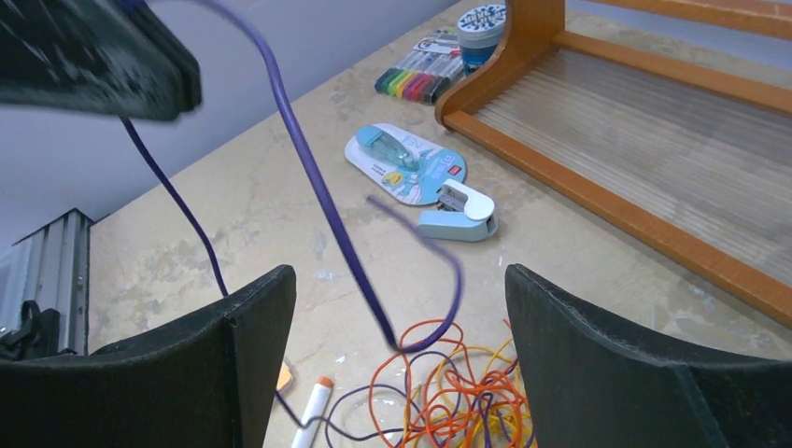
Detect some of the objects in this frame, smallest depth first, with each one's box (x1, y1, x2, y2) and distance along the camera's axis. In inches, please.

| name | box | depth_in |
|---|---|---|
| white marker | [291, 376, 333, 448] | 11.8 |
| wooden rack | [435, 0, 792, 327] | 13.2 |
| blue plastic jar | [457, 4, 506, 76] | 17.2 |
| colored marker pack | [375, 30, 463, 105] | 20.7 |

